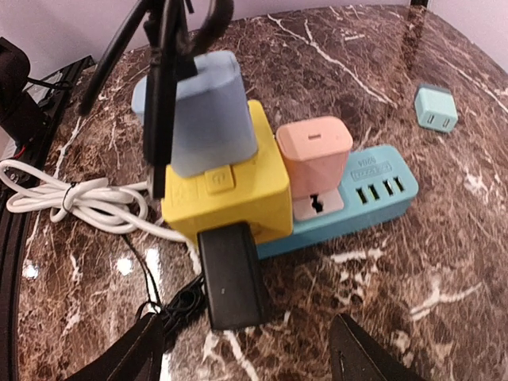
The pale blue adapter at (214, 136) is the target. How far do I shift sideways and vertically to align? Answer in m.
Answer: left by 0.013 and up by 0.061
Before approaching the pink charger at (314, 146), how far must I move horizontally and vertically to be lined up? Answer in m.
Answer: right by 0.037 and up by 0.047
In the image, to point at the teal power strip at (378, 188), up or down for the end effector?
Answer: up
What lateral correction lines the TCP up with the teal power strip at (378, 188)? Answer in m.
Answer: right by 0.090
